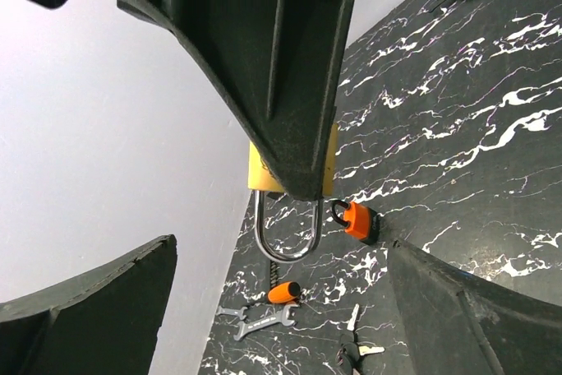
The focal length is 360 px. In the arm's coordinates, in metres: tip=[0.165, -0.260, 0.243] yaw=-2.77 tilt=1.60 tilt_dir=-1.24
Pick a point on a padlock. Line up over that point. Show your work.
Padlock: pixel (358, 222)
Going straight down, the gripper lands at: (540, 357)
Error right in the picture ≈ -0.116 m
Error up in the picture ≈ 0.187 m
Picture right, in the arm's axes = (cos(yaw), sin(yaw)) = (cos(-2.77), sin(-2.77)) = (-0.932, -0.363)
Picture up, in the arm's axes = (-sin(yaw), cos(yaw)) = (0.363, -0.932)
Move = error right × picture right + error up × picture up = -0.116 × (-0.932, -0.363) + 0.187 × (0.363, -0.932) = (0.176, -0.132) m
Goal = tip + move = (0.165, -0.260) + (0.176, -0.132) = (0.341, -0.392) m
Length of the move = √(0.176² + (-0.132)²) = 0.220 m
Already lined up (within 0.02 m)? 0.220 ≥ 0.02, so no
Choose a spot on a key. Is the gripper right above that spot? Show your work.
Key: pixel (366, 349)
Going straight down, the gripper lands at: (540, 357)
Error right in the picture ≈ -0.159 m
Error up in the picture ≈ 0.052 m
Picture right, in the arm's axes = (cos(yaw), sin(yaw)) = (cos(-2.77), sin(-2.77)) = (-0.932, -0.363)
Picture up, in the arm's axes = (-sin(yaw), cos(yaw)) = (0.363, -0.932)
Move = error right × picture right + error up × picture up = -0.159 × (-0.932, -0.363) + 0.052 × (0.363, -0.932) = (0.167, 0.009) m
Goal = tip + move = (0.165, -0.260) + (0.167, 0.009) = (0.332, -0.251) m
Length of the move = √(0.167² + 0.009²) = 0.167 m
Lined up (within 0.02 m)? 0.167 ≥ 0.02, so no
